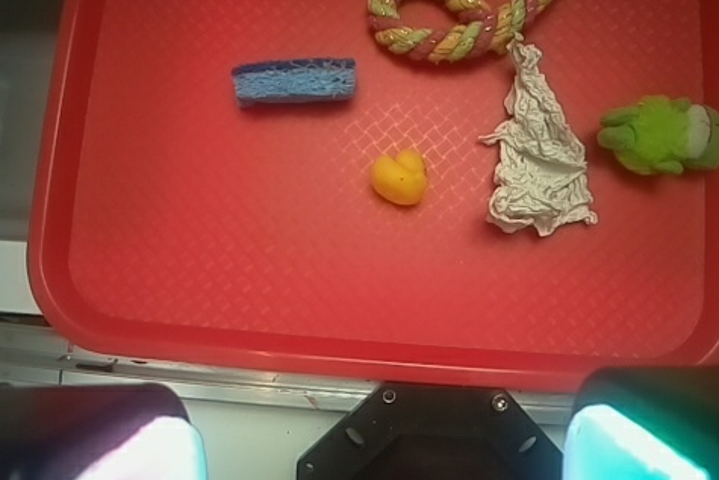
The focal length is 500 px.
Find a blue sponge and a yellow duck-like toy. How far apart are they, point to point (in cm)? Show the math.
Blue sponge: pixel (294, 82), depth ≈ 28.5 cm
Yellow duck-like toy: pixel (400, 179), depth ≈ 27.9 cm
Gap in the image plane ≈ 8.2 cm
Depth gap = 28.5 - 27.9 = 0.6 cm
Total distance = √(gap in the image plane² + depth gap²) = √(8.2² + 0.6²) = 8.2 cm
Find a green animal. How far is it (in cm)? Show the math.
Location: (662, 135)
Edges: (661, 96), (661, 174)
Size in the image = 174 - 96 = 78 px
Actual size ≈ 4.4 cm
Distance = focal length × actual size / size in the image = 500 × 4.4 / 78 = 28.2 cm
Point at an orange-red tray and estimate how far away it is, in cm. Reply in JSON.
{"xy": [212, 283], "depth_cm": 29.4}
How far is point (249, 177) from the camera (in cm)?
29.9
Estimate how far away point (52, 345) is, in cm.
29.5
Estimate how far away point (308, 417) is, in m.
0.287
